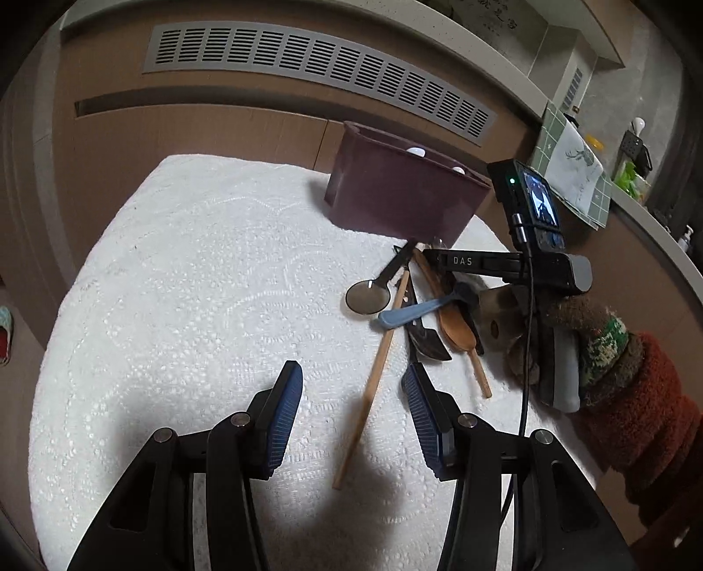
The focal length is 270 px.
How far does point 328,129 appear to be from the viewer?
13.96 inches

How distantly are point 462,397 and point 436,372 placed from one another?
28 millimetres

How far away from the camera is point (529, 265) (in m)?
0.164

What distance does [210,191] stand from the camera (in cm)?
26.0

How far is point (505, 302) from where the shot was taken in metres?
0.216

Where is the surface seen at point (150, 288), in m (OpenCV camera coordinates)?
(-0.145, -0.006, 0.154)

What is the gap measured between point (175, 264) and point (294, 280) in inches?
3.89

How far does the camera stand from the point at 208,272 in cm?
18.5

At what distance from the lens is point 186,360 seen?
0.440 feet

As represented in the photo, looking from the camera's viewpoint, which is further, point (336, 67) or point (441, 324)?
point (336, 67)

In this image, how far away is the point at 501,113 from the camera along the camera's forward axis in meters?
0.369

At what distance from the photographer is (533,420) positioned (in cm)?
18.5

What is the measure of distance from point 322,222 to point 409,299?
12.7 centimetres

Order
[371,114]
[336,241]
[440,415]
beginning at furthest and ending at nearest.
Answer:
1. [371,114]
2. [336,241]
3. [440,415]

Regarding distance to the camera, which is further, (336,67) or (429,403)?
(336,67)

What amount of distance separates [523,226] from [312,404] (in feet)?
0.629

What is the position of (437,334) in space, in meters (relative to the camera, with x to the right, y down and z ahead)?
(0.073, 0.032, 0.222)

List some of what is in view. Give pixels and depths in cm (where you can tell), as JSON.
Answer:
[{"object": "dark smoky spoon", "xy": [368, 297], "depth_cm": 21.5}, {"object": "grey vent grille", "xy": [317, 62]}, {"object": "wooden chopstick", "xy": [374, 382], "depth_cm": 17.0}, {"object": "green tiled cloth", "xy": [571, 163]}, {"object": "blue spoon", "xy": [413, 312], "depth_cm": 21.0}, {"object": "knitted sleeve", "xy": [633, 387]}]
